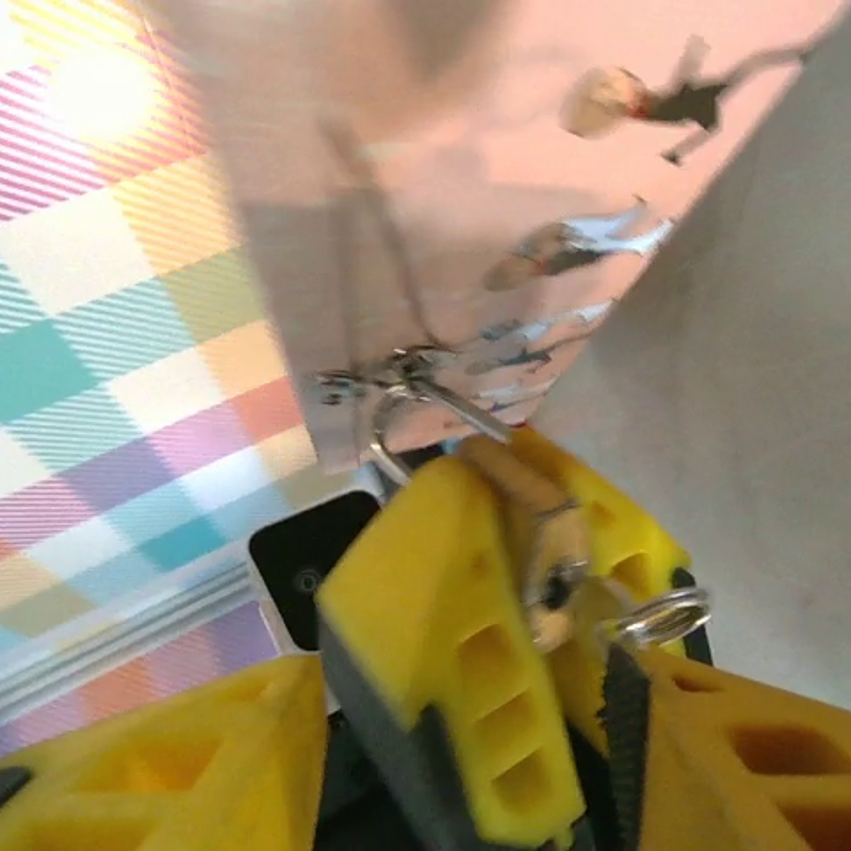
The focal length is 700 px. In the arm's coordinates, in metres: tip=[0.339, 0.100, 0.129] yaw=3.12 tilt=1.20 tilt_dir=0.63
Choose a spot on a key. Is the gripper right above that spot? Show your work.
Key: at (562, 578)
Where the gripper would land: right of the image
Error right in the image ≈ -0.010 m
Error up in the image ≈ -0.012 m
Image right, in the arm's axes = (cos(yaw), sin(yaw)) = (cos(3.12), sin(3.12)) = (-1.000, 0.022)
Image up, in the arm's axes = (-sin(yaw), cos(yaw)) = (-0.022, -1.000)
Move = error right * image right + error up * image up = -0.010 * (-1.000, 0.022) + (-0.012) * (-0.022, -1.000) = (0.010, 0.012) m
New position = tip + move = (0.339, 0.100) + (0.010, 0.012) = (0.349, 0.112) m
Length of the move = sqrt(0.010^2 + 0.012^2) = 0.016 m
Lined up (within 0.02 m)? 0.016 < 0.02, so yes
